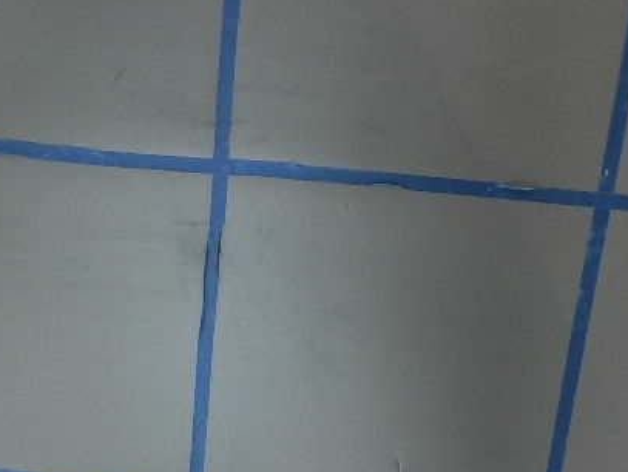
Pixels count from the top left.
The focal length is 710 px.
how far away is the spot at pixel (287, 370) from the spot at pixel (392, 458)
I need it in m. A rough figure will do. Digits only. 0.09
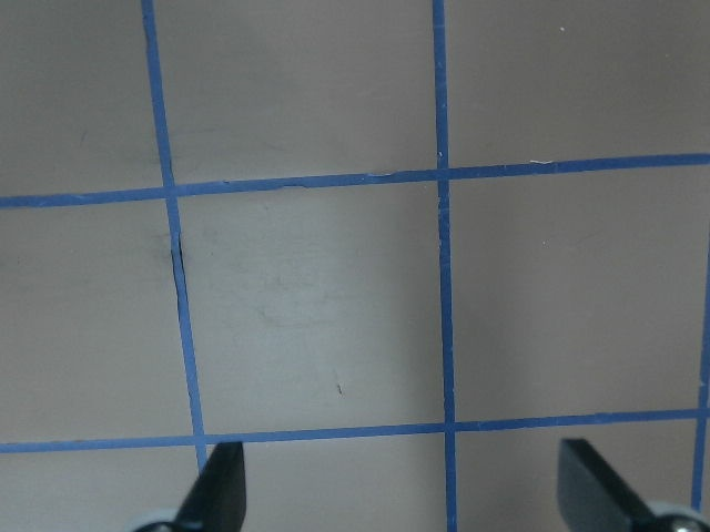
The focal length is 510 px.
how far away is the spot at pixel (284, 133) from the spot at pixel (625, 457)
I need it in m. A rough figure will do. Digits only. 0.44
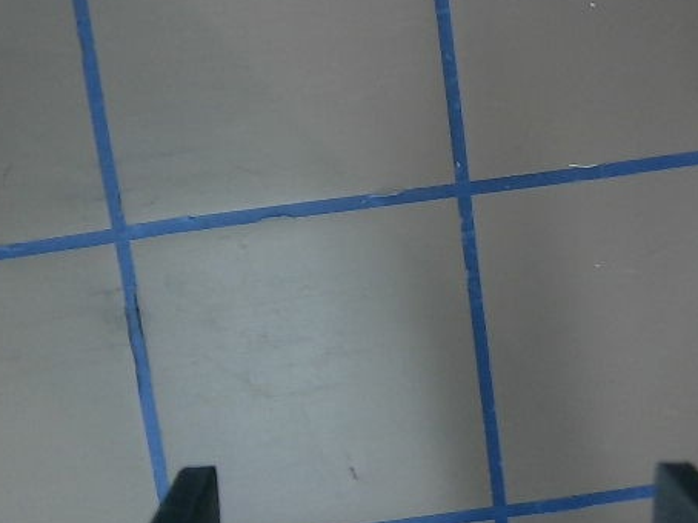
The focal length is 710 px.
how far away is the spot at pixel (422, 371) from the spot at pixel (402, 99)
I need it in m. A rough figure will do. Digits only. 0.19
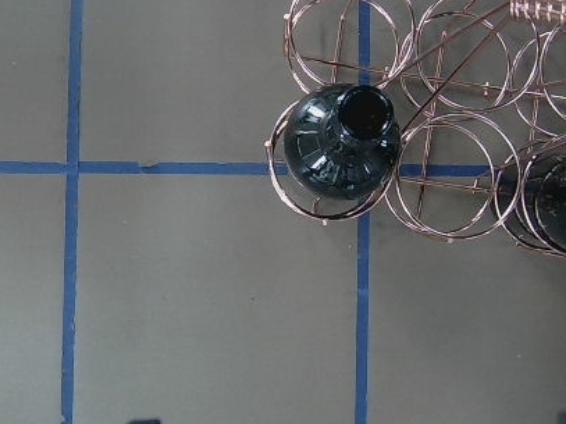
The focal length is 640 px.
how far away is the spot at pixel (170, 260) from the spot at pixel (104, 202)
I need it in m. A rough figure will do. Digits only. 0.07
